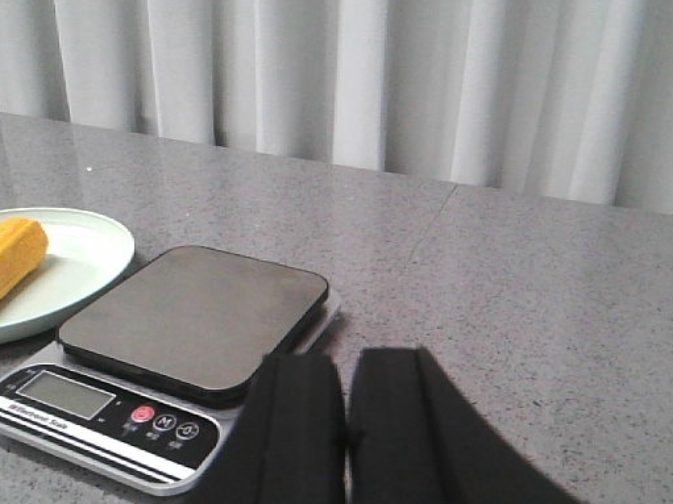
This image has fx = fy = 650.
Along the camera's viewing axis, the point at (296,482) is 7.6 centimetres out.
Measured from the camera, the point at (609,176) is 69.9 centimetres away.
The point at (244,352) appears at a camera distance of 39.2 centimetres.
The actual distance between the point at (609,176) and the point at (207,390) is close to 52.0 centimetres.
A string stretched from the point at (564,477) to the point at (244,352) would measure 19.1 centimetres.
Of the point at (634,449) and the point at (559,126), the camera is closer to the point at (634,449).
